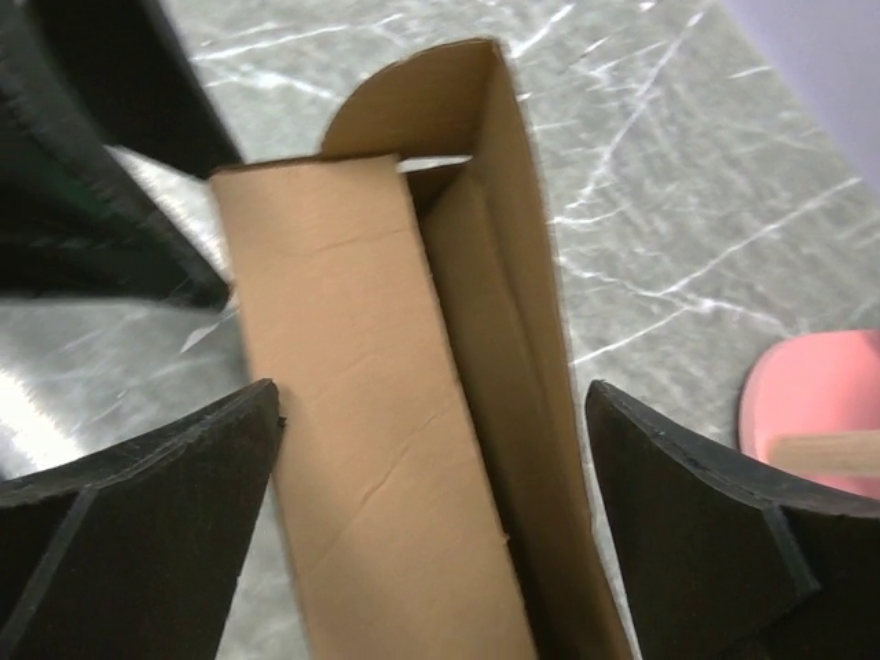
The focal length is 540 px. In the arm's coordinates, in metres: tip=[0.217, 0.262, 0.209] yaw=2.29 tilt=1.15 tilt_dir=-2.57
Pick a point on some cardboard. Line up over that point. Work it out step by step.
Cardboard: pixel (399, 292)
Going straight down, the gripper lands at: (415, 400)
Offset right in the image ≈ -0.006 m
Offset up in the image ≈ 0.034 m
Image right, in the arm's axes = (cos(yaw), sin(yaw)) = (cos(2.29), sin(2.29)) = (-0.659, 0.752)
Image up, in the arm's axes = (-sin(yaw), cos(yaw)) = (-0.752, -0.659)
Move = offset right × image right + offset up × image up = -0.006 × (-0.659, 0.752) + 0.034 × (-0.752, -0.659) = (-0.022, -0.027) m
New position = tip + move = (0.217, 0.262) + (-0.022, -0.027) = (0.195, 0.235) m
Length of the move = √((-0.022)² + (-0.027)²) = 0.035 m
Lined up before the move (within 0.02 m)? 0.035 ≥ 0.02, so no
